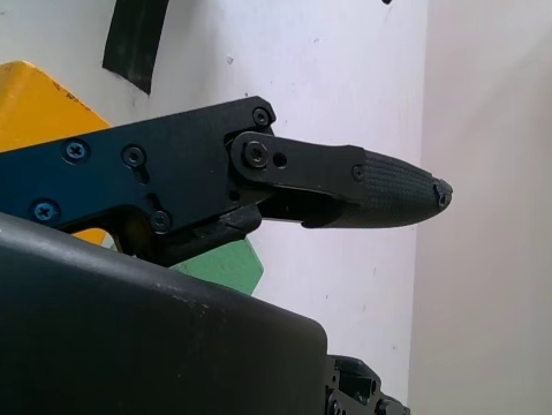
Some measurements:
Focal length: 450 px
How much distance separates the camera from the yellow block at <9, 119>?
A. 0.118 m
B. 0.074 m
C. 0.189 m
A
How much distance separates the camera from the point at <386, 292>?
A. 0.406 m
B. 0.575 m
B
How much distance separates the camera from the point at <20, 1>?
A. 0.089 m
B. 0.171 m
B
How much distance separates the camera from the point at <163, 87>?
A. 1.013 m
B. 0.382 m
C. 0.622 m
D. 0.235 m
D
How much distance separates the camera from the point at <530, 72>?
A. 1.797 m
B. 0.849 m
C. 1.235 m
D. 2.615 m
B
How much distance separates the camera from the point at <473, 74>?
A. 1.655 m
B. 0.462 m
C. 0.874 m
C
